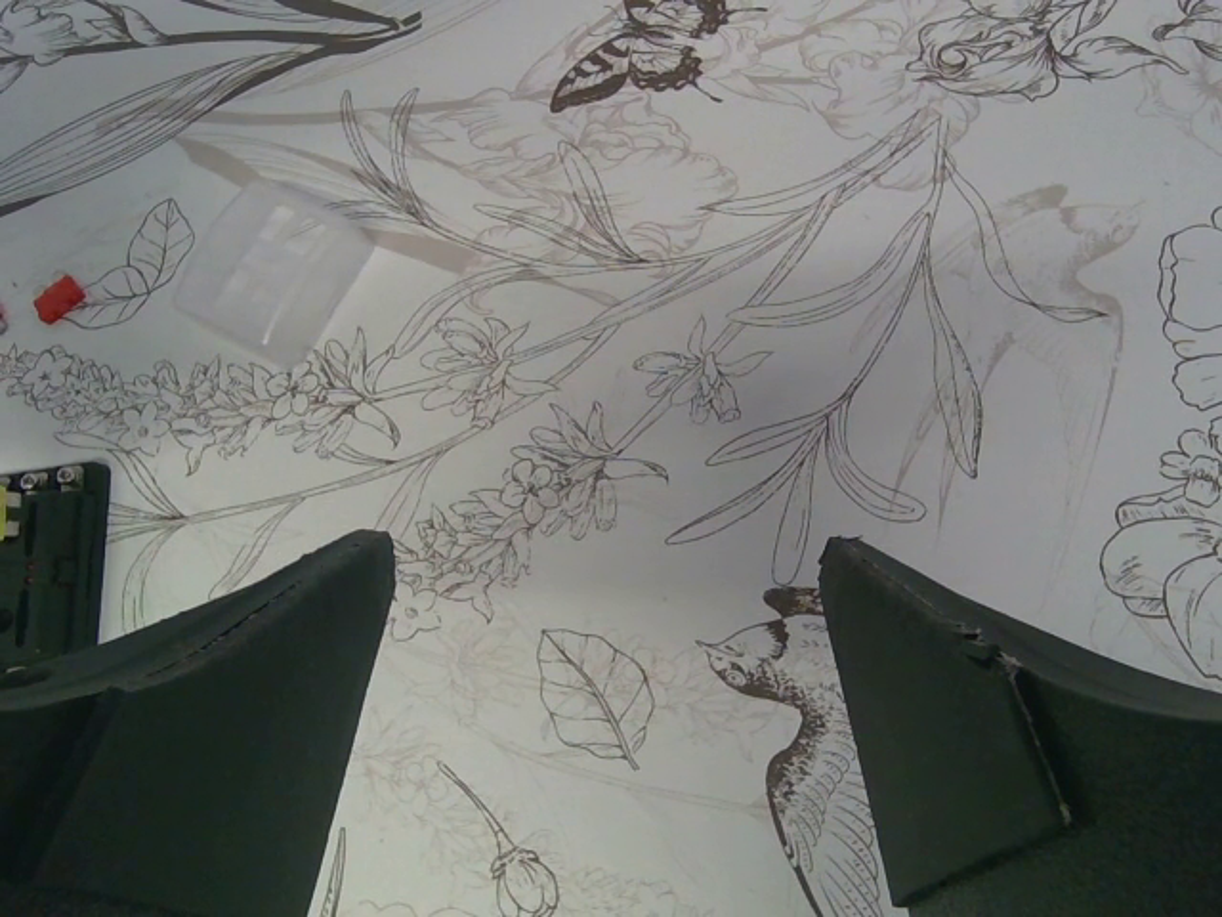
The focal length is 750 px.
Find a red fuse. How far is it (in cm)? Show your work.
Position in the image: (62, 297)
Edges: (38, 314), (78, 285)
Size in the image = √((78 - 38)² + (314 - 285)²) = 49 px
True size ≈ 2.0 cm
Depth = focal length × true size / size in the image = 750 × 2.0 / 49 = 30.6 cm
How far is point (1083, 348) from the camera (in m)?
0.242
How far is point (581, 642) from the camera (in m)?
0.241
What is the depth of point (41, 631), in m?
0.248
